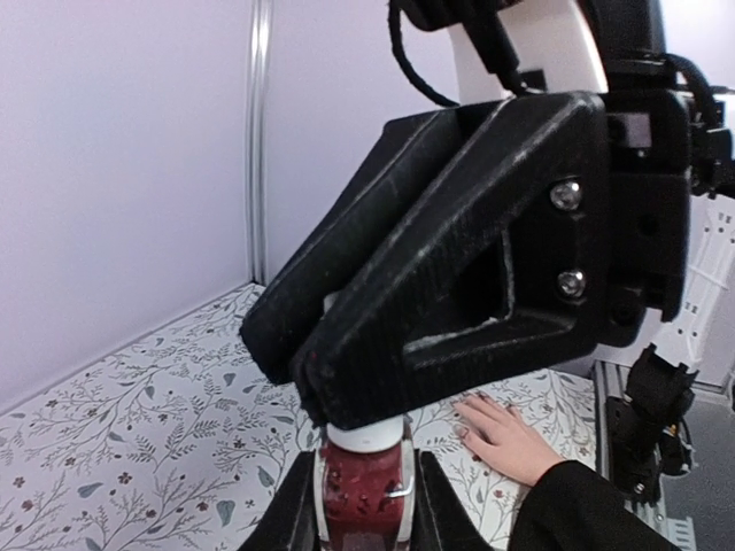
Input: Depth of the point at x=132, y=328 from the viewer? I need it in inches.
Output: 23.6
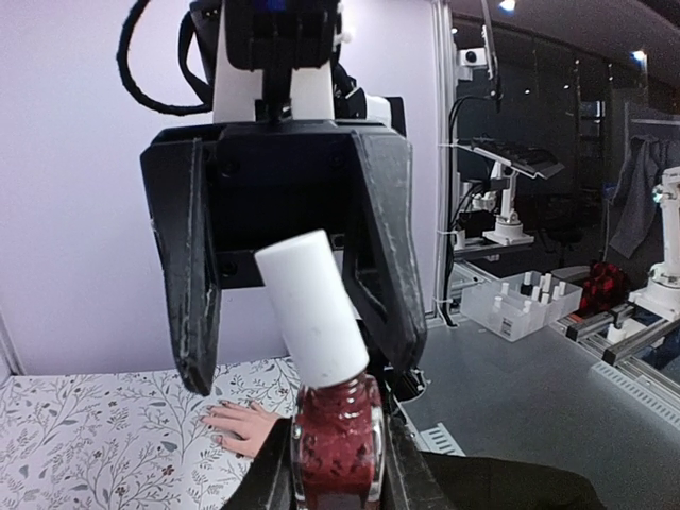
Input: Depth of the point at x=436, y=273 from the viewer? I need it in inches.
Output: 30.6
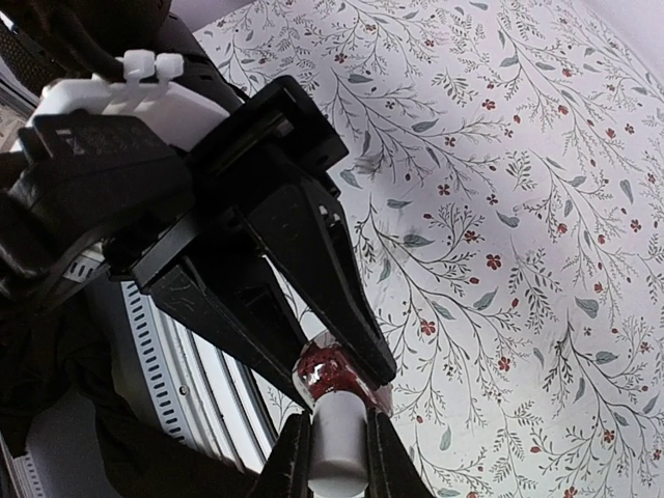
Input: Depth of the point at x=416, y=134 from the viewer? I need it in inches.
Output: 15.3
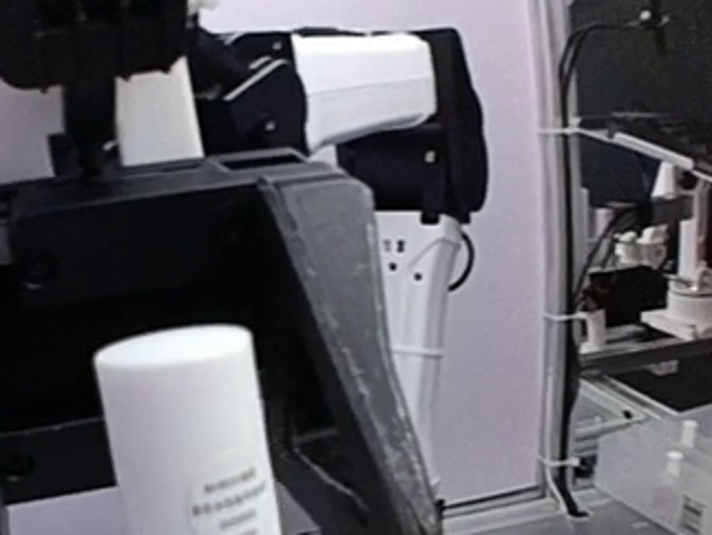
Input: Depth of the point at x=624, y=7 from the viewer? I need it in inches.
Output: 28.1
